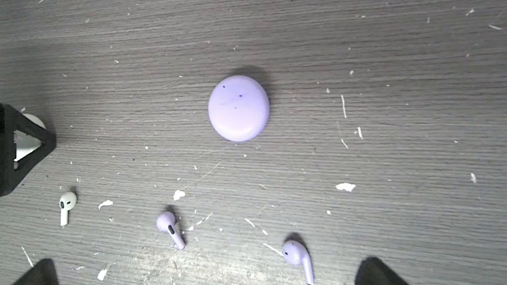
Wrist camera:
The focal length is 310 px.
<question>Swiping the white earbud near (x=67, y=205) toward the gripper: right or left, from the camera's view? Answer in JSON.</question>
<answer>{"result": "right"}</answer>
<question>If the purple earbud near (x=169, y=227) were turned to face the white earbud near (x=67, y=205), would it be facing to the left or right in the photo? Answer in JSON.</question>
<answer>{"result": "left"}</answer>
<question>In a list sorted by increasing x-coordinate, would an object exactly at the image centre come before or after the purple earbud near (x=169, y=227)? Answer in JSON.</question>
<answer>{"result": "after"}</answer>
